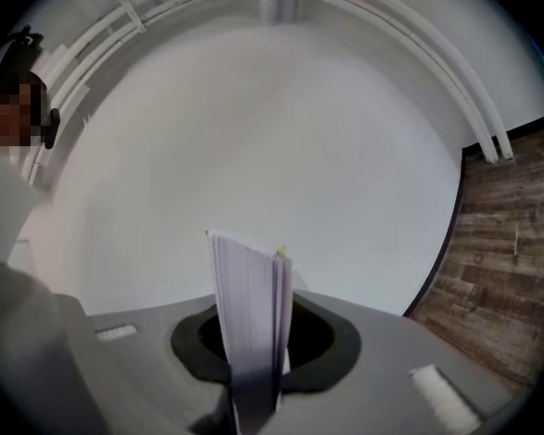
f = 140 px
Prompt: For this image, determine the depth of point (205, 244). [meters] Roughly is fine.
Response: 0.47

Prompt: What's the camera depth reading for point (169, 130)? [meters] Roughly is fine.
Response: 0.47

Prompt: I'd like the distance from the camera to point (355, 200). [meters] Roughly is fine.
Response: 0.49

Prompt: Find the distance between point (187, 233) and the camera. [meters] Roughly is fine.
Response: 0.47

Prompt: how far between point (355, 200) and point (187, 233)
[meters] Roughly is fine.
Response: 0.64

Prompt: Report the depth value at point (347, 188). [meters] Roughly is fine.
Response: 0.49

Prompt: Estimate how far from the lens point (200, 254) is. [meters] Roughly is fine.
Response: 0.47

